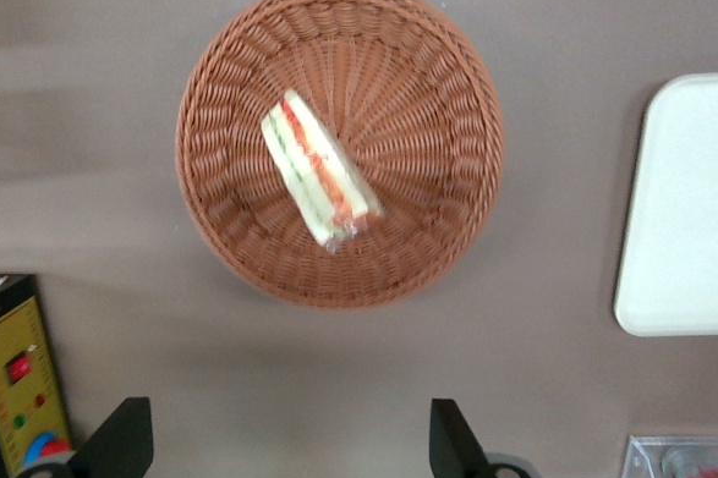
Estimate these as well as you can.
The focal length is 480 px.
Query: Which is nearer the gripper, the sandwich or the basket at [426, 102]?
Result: The sandwich
